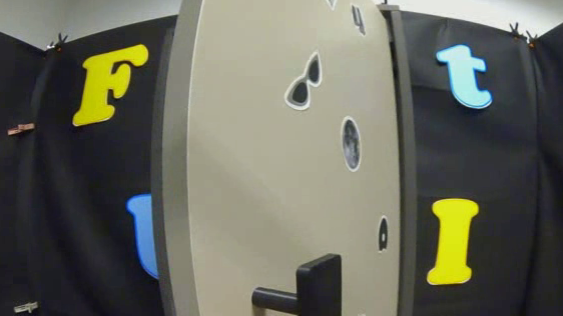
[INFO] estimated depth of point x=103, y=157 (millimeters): 532
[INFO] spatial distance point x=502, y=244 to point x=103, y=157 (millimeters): 829
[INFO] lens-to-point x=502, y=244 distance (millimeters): 552
